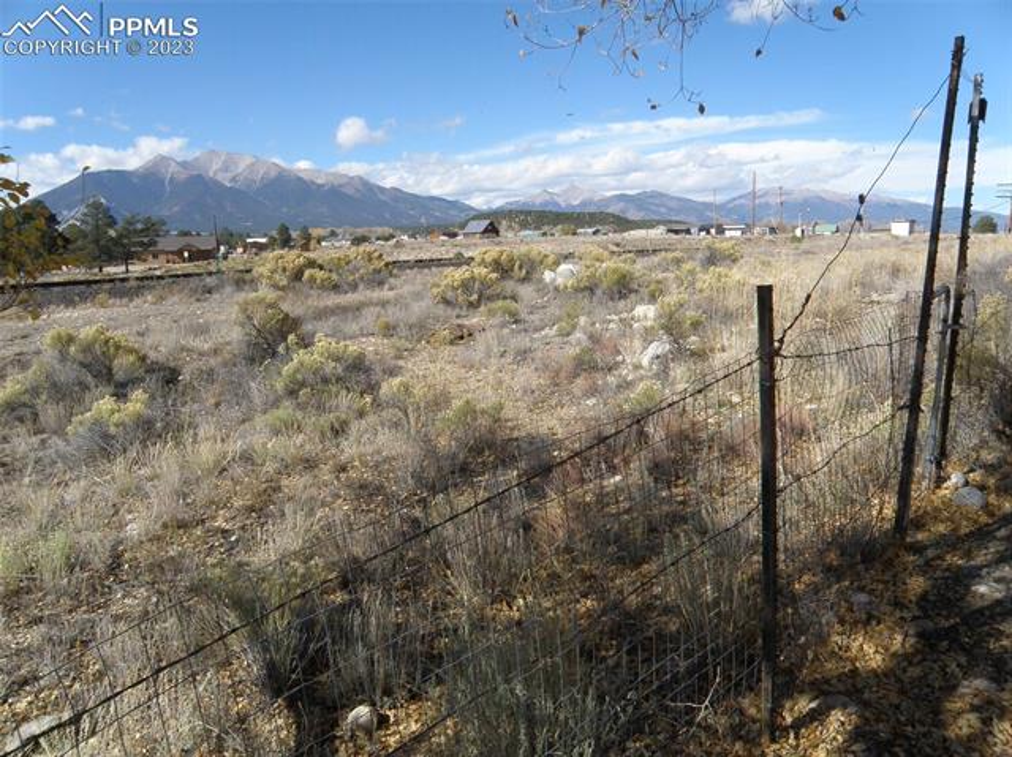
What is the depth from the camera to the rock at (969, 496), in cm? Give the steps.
Opposite edges: (952, 494), (986, 500)
Real span across the line of sight ≈ 20.5 cm
Span in the image = √((986 - 952)² + (500 - 494)²) = 35 px
Focal length ≈ 760 px
Depth = focal length · real span / span in the image = 760 · 20.5 / 35 = 445.1 cm
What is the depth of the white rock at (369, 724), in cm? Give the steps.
Opposite edges: (344, 722), (389, 722)
Real span across the line of sight ≈ 14.5 cm
Span in the image = 389 - 344 = 45 px
Depth = focal length · real span / span in the image = 760 · 14.5 / 45 = 244.9 cm
